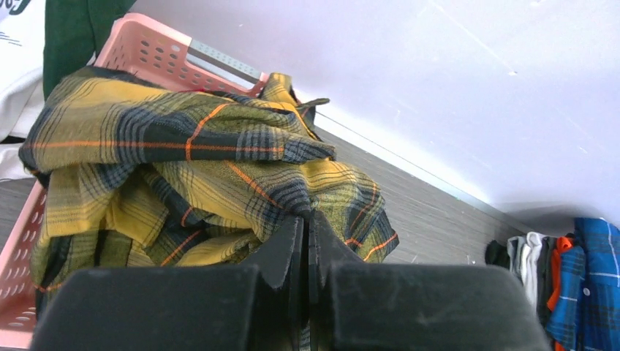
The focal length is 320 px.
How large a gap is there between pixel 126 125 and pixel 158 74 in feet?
0.862

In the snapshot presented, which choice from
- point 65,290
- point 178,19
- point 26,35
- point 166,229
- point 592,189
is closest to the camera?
point 65,290

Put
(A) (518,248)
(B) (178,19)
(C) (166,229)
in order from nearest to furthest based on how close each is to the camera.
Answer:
(C) (166,229)
(B) (178,19)
(A) (518,248)

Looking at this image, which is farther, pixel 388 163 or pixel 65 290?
pixel 388 163

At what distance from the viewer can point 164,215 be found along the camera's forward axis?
15.9 centimetres

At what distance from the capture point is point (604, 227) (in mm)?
547

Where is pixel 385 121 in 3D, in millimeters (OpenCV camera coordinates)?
(117, -86, 486)

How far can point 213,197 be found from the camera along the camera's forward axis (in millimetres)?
141

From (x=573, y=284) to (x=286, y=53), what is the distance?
60.2 centimetres

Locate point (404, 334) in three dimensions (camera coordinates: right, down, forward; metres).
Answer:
(0.009, 0.015, 0.030)

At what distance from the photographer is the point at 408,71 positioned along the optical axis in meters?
0.371

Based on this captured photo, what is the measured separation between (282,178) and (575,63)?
33.5cm

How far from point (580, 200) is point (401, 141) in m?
0.349

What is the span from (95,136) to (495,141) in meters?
0.487

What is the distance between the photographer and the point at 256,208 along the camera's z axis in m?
0.135

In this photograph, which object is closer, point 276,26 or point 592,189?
point 276,26

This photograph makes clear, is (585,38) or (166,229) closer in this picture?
(166,229)

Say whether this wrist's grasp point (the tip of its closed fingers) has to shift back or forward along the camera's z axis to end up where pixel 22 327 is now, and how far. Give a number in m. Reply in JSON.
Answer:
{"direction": "forward", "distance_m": 0.087}

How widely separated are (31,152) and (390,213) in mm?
465

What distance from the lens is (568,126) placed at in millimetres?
390

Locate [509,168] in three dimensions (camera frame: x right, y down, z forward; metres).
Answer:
(0.330, -0.015, 0.517)

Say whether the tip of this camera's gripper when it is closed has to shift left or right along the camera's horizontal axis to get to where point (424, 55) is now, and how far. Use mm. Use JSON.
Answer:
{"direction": "right", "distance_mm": 127}

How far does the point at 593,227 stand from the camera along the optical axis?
551mm

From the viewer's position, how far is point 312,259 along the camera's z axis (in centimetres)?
8.7

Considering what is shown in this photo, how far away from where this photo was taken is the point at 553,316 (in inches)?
20.75

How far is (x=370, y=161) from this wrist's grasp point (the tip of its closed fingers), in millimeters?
388

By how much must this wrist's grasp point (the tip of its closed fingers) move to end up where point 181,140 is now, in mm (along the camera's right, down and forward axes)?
(-52, -34, -15)
